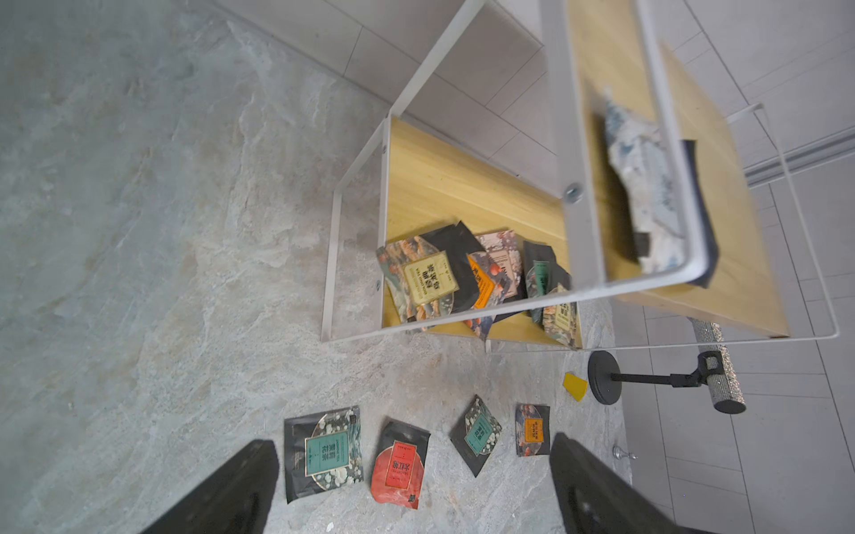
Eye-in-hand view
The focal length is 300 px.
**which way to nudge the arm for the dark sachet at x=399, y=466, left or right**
Left.

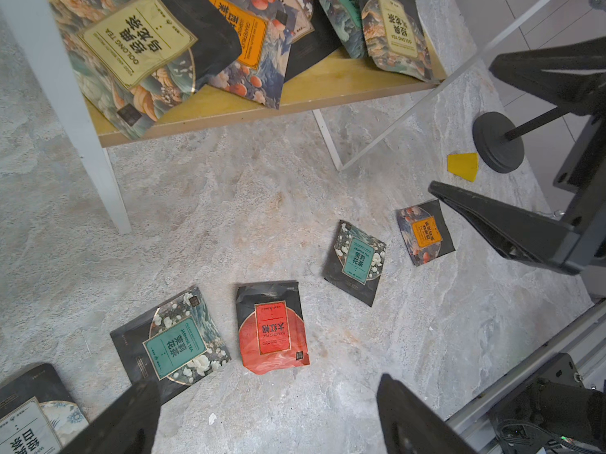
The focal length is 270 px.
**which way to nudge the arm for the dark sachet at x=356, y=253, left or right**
Right.

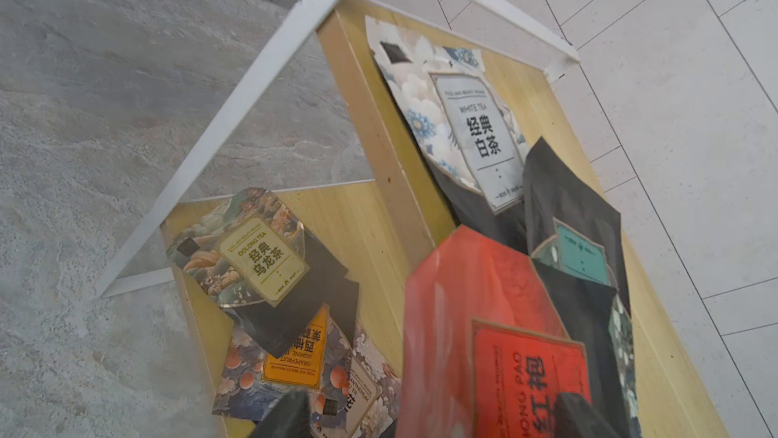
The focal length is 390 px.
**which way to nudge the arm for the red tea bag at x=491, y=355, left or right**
Right.

